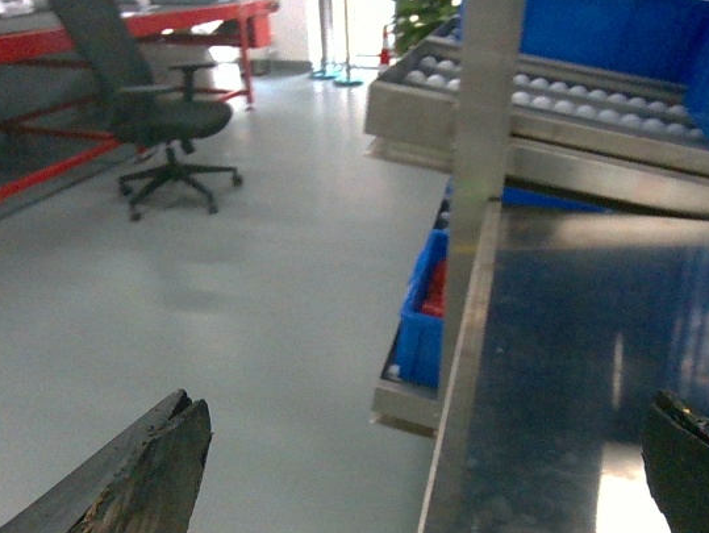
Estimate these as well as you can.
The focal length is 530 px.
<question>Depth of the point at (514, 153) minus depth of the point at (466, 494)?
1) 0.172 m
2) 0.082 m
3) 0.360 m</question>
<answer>3</answer>
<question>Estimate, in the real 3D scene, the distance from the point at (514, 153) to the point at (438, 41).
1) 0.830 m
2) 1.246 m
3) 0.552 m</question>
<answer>3</answer>
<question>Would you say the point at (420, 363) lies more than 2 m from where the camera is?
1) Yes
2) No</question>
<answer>2</answer>
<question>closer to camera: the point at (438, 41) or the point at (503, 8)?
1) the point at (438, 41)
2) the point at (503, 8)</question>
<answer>2</answer>
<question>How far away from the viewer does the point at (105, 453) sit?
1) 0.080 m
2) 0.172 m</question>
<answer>1</answer>
